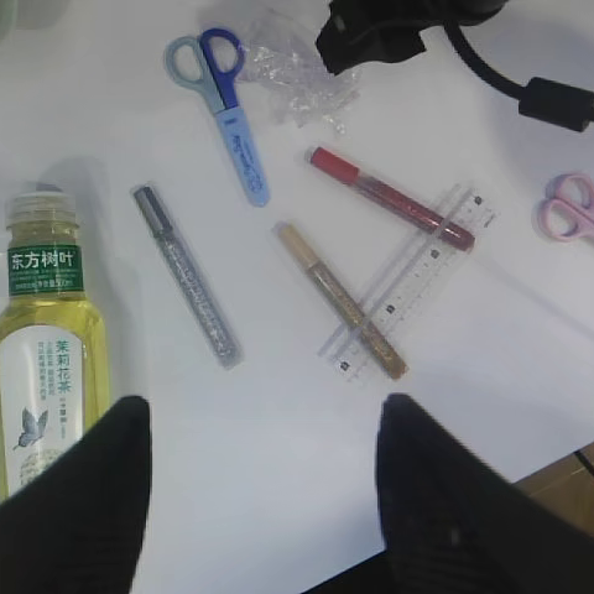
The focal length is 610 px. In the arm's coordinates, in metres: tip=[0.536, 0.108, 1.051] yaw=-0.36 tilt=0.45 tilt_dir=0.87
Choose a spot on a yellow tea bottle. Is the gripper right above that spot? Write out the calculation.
Yellow tea bottle: pixel (45, 359)
Going straight down, the gripper lands at: (192, 345)
Error right in the picture ≈ -0.082 m
Error up in the picture ≈ -0.004 m
Picture right, in the arm's axes = (cos(yaw), sin(yaw)) = (cos(-0.36), sin(-0.36)) = (0.936, -0.352)
Picture up, in the arm's axes = (-sin(yaw), cos(yaw)) = (0.352, 0.936)
Move = error right × picture right + error up × picture up = -0.082 × (0.936, -0.352) + (-0.004) × (0.352, 0.936) = (-0.078, 0.025) m
Goal = tip + move = (0.536, 0.108) + (-0.078, 0.025) = (0.458, 0.133) m
Length of the move = √((-0.078)² + 0.025²) = 0.082 m
Lined up (within 0.02 m)? 0.082 ≥ 0.02, so no
